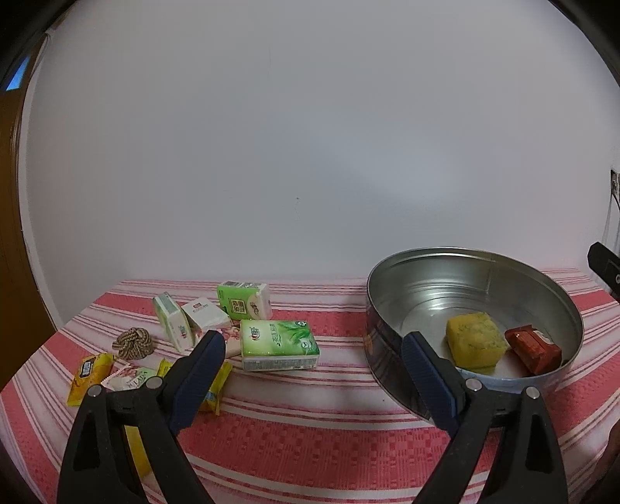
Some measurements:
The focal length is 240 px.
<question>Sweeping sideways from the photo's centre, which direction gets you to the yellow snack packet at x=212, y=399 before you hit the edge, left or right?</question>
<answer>left</answer>
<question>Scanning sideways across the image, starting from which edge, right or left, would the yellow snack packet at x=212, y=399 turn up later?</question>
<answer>right</answer>
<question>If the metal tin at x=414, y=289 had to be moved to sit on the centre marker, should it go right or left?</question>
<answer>left</answer>
